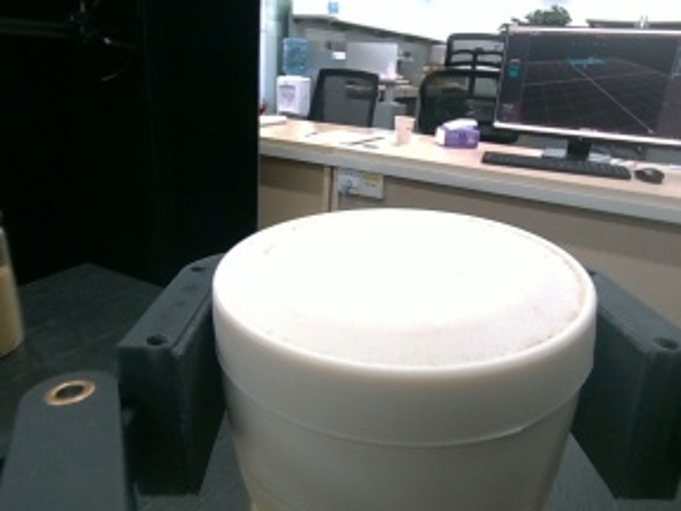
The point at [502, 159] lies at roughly 1.59 m from the camera.
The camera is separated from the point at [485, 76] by 2.26 m.
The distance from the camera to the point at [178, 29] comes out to 1.43 m.
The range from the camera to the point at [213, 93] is 1.44 m.
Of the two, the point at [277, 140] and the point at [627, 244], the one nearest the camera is the point at [627, 244].
